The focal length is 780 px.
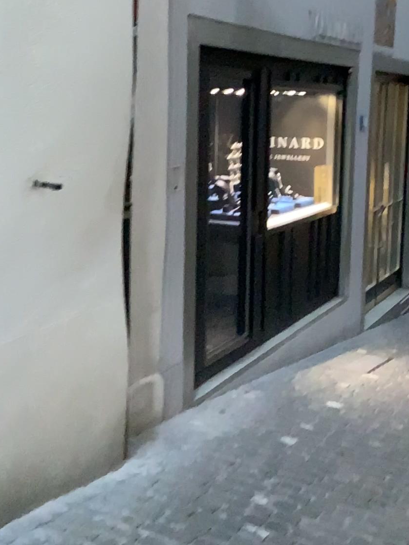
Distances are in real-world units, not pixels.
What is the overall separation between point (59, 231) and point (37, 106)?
490 mm

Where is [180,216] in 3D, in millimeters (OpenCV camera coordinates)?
(-131, -308, 4310)

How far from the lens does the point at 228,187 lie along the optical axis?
487 cm

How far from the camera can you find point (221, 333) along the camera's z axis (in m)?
5.06

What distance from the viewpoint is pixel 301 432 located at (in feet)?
14.6

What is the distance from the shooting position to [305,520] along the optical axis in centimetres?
329

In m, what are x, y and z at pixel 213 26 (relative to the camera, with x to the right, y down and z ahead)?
(0.05, -1.41, 4.39)

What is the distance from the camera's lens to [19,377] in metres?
2.89

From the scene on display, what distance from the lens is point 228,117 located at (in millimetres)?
4819

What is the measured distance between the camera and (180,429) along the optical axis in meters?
4.35

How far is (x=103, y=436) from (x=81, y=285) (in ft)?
2.42

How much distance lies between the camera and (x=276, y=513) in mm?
3328

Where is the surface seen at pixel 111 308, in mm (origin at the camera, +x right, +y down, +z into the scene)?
(-400, 151, 3385)

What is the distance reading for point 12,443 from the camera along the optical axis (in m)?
2.92
